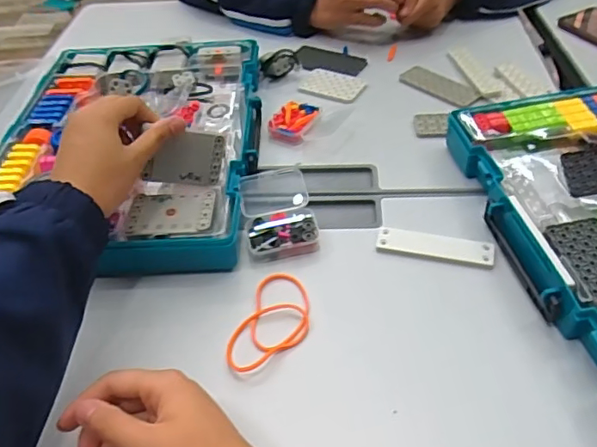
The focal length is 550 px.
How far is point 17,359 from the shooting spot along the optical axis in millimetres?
333

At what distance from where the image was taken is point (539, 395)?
0.390m

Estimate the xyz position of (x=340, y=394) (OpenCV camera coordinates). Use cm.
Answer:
(3.1, 12.5, 40.2)

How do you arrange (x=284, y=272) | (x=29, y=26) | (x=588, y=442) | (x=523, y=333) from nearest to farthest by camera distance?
(x=588, y=442) < (x=523, y=333) < (x=284, y=272) < (x=29, y=26)

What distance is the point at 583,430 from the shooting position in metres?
0.376

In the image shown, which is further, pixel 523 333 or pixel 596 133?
pixel 596 133

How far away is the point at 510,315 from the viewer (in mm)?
432

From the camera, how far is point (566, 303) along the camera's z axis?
0.407m

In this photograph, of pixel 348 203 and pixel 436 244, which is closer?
pixel 436 244

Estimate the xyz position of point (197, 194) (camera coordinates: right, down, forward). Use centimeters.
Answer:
(-9.2, -2.6, 50.1)

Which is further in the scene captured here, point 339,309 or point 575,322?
point 339,309

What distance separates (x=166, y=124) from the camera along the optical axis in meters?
0.469

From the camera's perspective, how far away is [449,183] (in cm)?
55.0

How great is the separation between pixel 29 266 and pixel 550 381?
1.202 feet

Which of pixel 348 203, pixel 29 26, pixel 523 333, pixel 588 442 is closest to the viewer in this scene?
pixel 588 442

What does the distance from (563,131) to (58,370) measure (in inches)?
19.36

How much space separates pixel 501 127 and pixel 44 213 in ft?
1.384

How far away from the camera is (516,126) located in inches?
21.66

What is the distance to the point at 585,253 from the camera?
1.434 ft

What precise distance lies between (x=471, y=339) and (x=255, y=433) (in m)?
0.176

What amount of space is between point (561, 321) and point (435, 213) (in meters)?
0.152

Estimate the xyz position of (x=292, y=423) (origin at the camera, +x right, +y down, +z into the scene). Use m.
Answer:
(-0.005, 0.141, 0.388)

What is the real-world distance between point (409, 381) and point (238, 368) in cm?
12.9
